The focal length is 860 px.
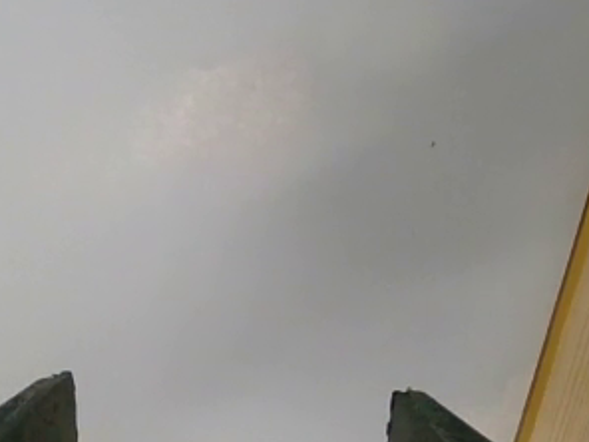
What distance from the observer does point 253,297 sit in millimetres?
243

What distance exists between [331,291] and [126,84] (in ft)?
0.260

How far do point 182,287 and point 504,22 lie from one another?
11.0cm

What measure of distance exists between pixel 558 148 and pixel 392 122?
0.137 ft

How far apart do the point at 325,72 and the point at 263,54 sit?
0.66 inches

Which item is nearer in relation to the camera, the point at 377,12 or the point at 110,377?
the point at 377,12

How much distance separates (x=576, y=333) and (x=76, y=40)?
15.4 cm

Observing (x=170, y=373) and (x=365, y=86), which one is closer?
(x=365, y=86)

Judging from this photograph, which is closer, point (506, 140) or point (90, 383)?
point (506, 140)

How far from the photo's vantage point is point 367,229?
235 millimetres

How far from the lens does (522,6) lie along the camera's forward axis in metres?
0.218

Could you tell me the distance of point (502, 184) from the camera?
0.747 feet

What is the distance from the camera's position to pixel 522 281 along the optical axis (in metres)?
0.233

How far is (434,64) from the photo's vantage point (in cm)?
22.4

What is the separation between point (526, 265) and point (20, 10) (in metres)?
0.151

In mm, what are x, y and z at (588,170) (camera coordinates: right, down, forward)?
(73, -12, 222)

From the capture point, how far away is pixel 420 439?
11.8 centimetres

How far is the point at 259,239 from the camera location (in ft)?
0.785

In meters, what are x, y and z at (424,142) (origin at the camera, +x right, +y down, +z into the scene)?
(0.033, -0.020, 0.228)

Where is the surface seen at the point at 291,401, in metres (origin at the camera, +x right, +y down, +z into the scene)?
(-0.001, 0.053, 0.249)

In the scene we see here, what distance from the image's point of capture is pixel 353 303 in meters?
0.240
